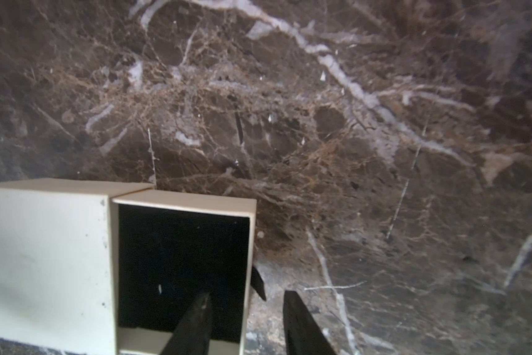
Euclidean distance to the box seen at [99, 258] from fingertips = 0.072 m
